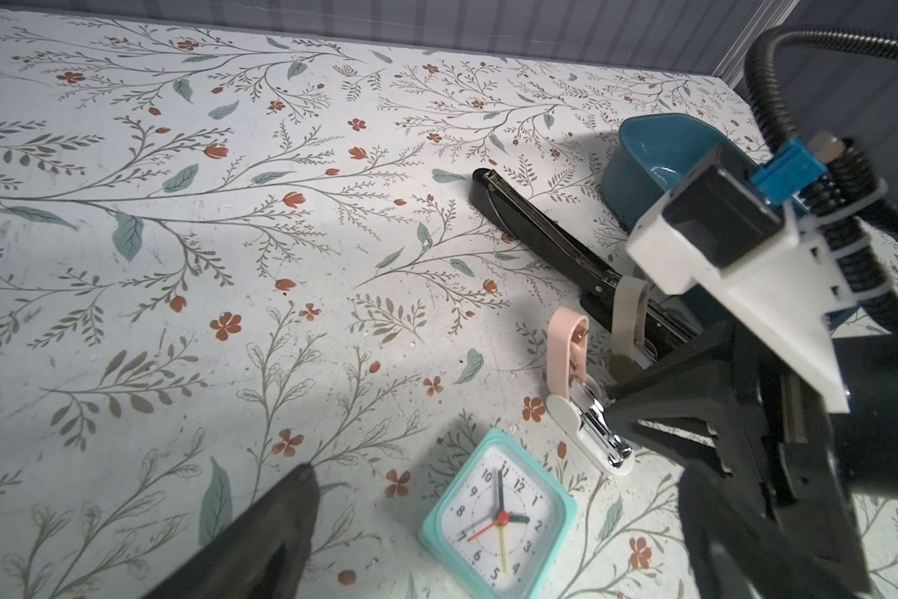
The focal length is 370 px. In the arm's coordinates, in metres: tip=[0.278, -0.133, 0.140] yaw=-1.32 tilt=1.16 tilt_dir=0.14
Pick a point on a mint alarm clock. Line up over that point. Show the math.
Mint alarm clock: at (500, 516)
Going straight down, the gripper lands at: (441, 531)
Offset right in the picture: about 0.029 m
Offset up in the picture: about 0.006 m
Picture right, in the arm's axes = (cos(yaw), sin(yaw)) = (cos(-1.32), sin(-1.32)) = (0.248, -0.969)
Picture up, in the arm's axes = (-sin(yaw), cos(yaw)) = (0.969, 0.248)
Move = offset right * picture right + offset up * picture up = 0.029 * (0.248, -0.969) + 0.006 * (0.969, 0.248) = (0.013, -0.027) m
Target = tip + move = (0.278, -0.133) + (0.013, -0.027) = (0.291, -0.160) m
Distance to move = sqrt(0.013^2 + (-0.027)^2) = 0.030 m
Lined up already (within 0.02 m)? 0.030 >= 0.02, so no
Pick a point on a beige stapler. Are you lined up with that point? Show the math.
Beige stapler: at (630, 310)
Going straight down, the gripper lands at: (441, 531)
Offset right in the picture: about 0.111 m
Offset up in the picture: about 0.112 m
Picture right, in the arm's axes = (cos(yaw), sin(yaw)) = (cos(-1.32), sin(-1.32)) = (0.248, -0.969)
Picture up, in the arm's axes = (-sin(yaw), cos(yaw)) = (0.969, 0.248)
Move = offset right * picture right + offset up * picture up = 0.111 * (0.248, -0.969) + 0.112 * (0.969, 0.248) = (0.136, -0.080) m
Target = tip + move = (0.278, -0.133) + (0.136, -0.080) = (0.414, -0.213) m
Distance to move = sqrt(0.136^2 + (-0.080)^2) = 0.158 m
Lined up (within 0.02 m)? 0.158 >= 0.02, so no
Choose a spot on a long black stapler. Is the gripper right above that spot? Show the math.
Long black stapler: at (538, 232)
Going straight down, the gripper lands at: (441, 531)
Offset right in the picture: about 0.065 m
Offset up in the picture: about 0.196 m
Picture right, in the arm's axes = (cos(yaw), sin(yaw)) = (cos(-1.32), sin(-1.32)) = (0.248, -0.969)
Picture up, in the arm's axes = (-sin(yaw), cos(yaw)) = (0.969, 0.248)
Move = offset right * picture right + offset up * picture up = 0.065 * (0.248, -0.969) + 0.196 * (0.969, 0.248) = (0.206, -0.014) m
Target = tip + move = (0.278, -0.133) + (0.206, -0.014) = (0.484, -0.147) m
Distance to move = sqrt(0.206^2 + (-0.014)^2) = 0.206 m
Lined up (within 0.02 m)? 0.206 >= 0.02, so no
